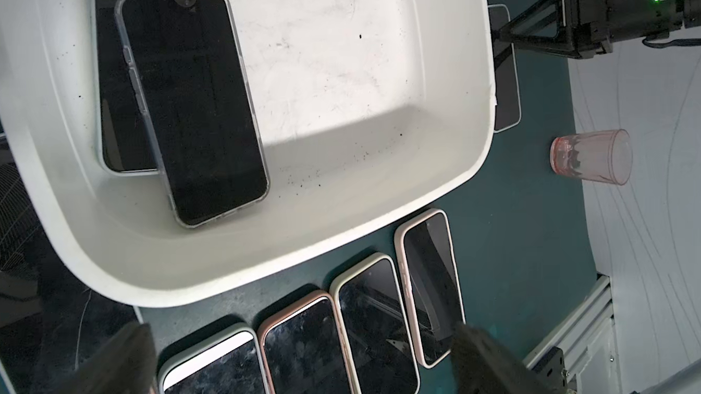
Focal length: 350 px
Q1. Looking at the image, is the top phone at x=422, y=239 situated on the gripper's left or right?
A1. Right.

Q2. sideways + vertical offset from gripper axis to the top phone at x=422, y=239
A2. Right: 12.5 cm; down: 16.0 cm.

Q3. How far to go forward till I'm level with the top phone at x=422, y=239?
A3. Approximately 22.8 cm.

